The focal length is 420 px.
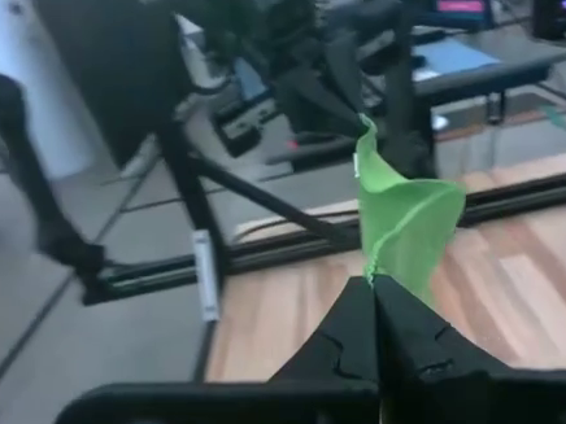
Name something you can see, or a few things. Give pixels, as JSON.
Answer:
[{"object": "towel", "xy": [375, 259]}]

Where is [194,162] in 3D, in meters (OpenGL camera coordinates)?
(-0.136, 0.076, -0.673)

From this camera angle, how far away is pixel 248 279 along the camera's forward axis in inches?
29.75

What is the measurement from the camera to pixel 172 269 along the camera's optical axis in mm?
819

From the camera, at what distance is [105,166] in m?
4.539

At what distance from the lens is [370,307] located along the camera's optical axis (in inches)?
3.32

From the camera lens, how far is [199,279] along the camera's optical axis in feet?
2.355

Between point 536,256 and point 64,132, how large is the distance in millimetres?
4510

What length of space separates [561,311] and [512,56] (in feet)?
2.794

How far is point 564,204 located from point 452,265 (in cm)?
25.0

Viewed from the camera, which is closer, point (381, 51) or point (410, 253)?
point (410, 253)

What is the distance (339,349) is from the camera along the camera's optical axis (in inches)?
2.61

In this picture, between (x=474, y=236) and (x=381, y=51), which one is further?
(x=474, y=236)

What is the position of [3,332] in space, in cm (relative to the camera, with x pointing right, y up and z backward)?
(-149.8, -65.1, -239.5)

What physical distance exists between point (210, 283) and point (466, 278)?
0.405 metres

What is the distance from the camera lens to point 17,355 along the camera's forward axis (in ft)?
7.104

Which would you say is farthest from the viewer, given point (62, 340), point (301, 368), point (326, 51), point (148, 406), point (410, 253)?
point (62, 340)

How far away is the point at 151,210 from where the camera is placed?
134.33 inches
